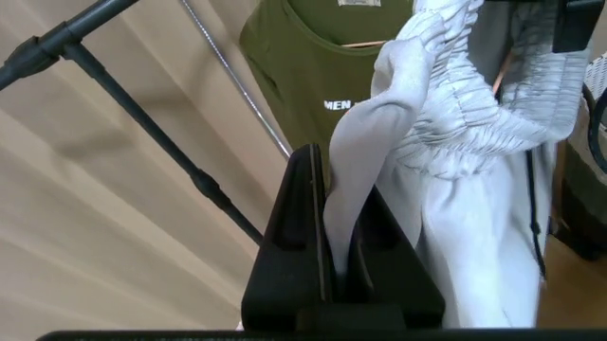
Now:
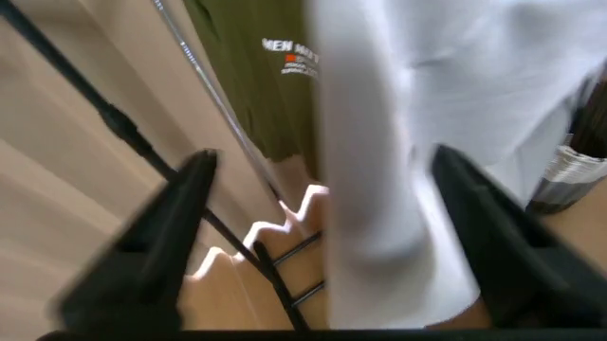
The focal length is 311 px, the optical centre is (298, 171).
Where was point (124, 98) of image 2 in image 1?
[209, 156]
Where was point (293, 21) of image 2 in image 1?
[350, 85]
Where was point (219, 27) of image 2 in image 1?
[285, 94]
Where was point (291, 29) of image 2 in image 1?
[350, 90]
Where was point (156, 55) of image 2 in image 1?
[234, 120]
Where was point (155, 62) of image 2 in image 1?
[233, 126]
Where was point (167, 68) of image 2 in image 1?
[243, 129]
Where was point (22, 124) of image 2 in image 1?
[134, 184]
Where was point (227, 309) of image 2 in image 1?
out of view
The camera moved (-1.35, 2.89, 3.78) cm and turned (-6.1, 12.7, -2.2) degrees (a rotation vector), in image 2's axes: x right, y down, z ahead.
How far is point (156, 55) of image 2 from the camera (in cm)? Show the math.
Match in image 1: (234, 120)
Lens distortion: small
Corrected for the turn = (234, 120) rotated by (6.1, -12.7, 2.2) degrees = (158, 76)
Disparity in y = 76 - 55 = 21 px
Pixels from centre = 76 - 171 = -95 px
Depth = (focal length * move down - pixels from centre * move ahead) / disparity = (311 * 2.89 - (-95) * 3.78) / 21 = (898.79 - (-359.1)) / 21 = 1257.89 / 21 = 59.9 cm
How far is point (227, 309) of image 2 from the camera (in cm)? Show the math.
Match in image 1: out of view, so can't triangulate
Estimated depth ~ 107.7 cm
